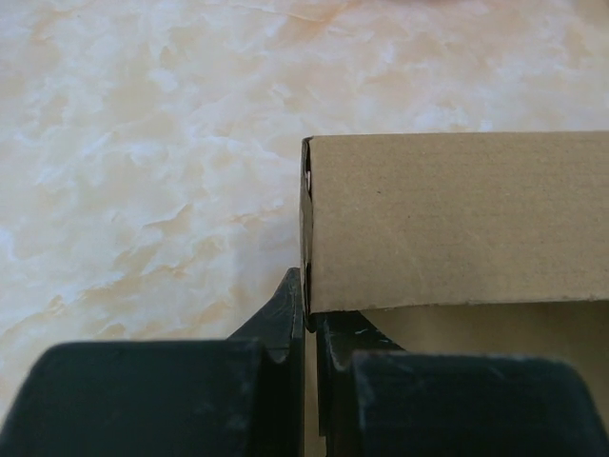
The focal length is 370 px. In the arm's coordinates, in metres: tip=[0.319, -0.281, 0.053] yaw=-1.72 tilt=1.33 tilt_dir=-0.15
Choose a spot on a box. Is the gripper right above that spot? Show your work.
Box: pixel (453, 219)
Going straight down, the gripper lands at: (311, 277)
Offset right in the picture ≈ 0.043 m
Offset up in the picture ≈ 0.003 m
Picture right, in the arm's axes = (cos(yaw), sin(yaw)) = (cos(-1.72), sin(-1.72)) = (-0.149, -0.989)
Picture up, in the arm's axes = (-sin(yaw), cos(yaw)) = (0.989, -0.149)
Move = offset right × picture right + offset up × picture up = 0.043 × (-0.149, -0.989) + 0.003 × (0.989, -0.149) = (-0.003, -0.043) m
New position = tip + move = (0.319, -0.281) + (-0.003, -0.043) = (0.316, -0.324) m
Length of the move = √((-0.003)² + (-0.043)²) = 0.043 m
Lined up (within 0.02 m)? 0.043 ≥ 0.02, so no
